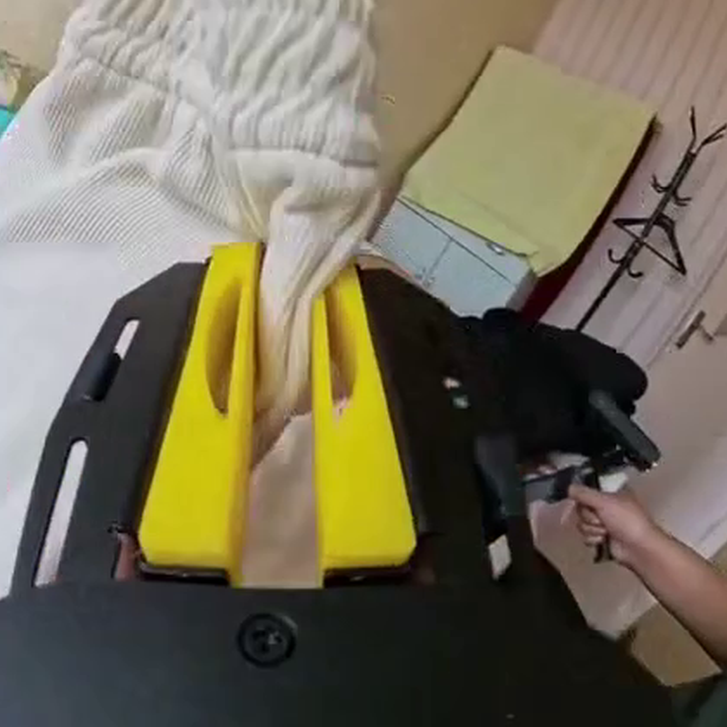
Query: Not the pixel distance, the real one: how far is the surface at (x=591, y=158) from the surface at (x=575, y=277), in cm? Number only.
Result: 66.4
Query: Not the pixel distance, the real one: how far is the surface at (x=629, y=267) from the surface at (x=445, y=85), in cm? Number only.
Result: 145.8
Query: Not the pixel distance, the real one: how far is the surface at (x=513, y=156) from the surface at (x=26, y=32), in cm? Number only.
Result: 242.8
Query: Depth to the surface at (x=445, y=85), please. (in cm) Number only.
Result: 250.7
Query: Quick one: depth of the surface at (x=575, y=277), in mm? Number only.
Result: 2623
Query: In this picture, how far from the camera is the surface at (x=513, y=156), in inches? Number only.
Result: 98.2
